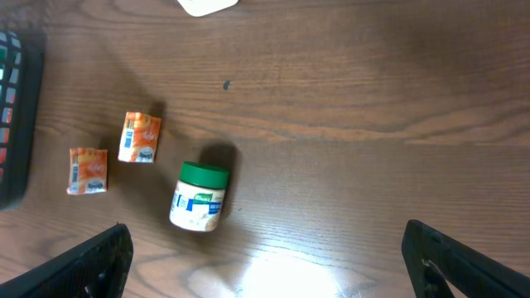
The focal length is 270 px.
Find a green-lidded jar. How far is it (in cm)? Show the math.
Location: (203, 180)
Edges: (191, 229), (206, 165)
Size in pixels = √((206 - 191)² + (229 - 165)²) = 66 px
Actual size ≈ 8.6 cm
Distance = focal length × actual size / size in pixels = 270 × 8.6 / 66 = 35.2 cm
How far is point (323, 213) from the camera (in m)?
0.364
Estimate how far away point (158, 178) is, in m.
0.440
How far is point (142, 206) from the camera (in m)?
0.445
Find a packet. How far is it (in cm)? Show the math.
Location: (87, 182)
Edges: (86, 192), (87, 148)
Size in pixels = √((87 - 86)² + (192 - 148)²) = 44 px
Actual size ≈ 7.2 cm
Distance = focal length × actual size / size in pixels = 270 × 7.2 / 44 = 44.2 cm
